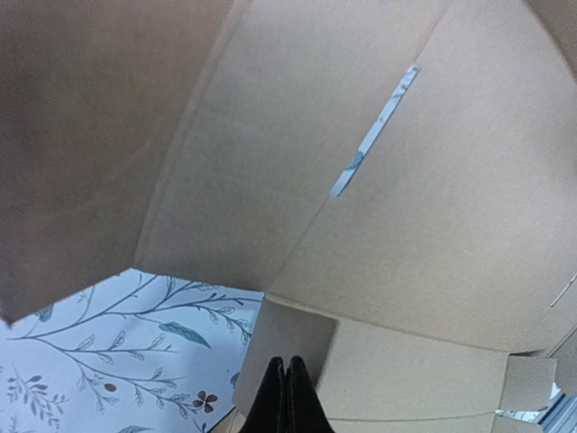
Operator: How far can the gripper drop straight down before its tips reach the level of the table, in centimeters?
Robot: 9.8
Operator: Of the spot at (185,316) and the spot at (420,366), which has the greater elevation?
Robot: spot at (420,366)
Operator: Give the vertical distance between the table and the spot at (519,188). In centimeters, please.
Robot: 11.2
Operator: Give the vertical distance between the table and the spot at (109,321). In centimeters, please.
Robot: 0.0
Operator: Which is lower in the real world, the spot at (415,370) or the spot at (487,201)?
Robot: spot at (415,370)
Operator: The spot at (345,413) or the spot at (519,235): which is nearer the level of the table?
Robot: spot at (345,413)
